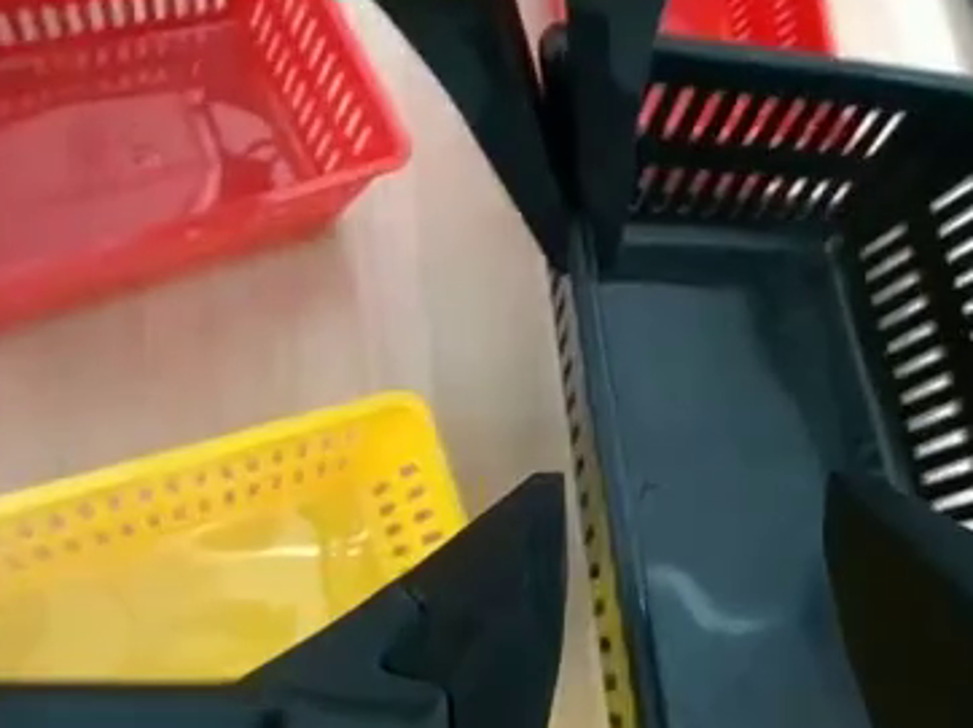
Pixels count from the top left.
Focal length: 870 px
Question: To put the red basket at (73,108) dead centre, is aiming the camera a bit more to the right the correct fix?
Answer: no

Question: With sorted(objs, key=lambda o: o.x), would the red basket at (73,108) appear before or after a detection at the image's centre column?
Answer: before

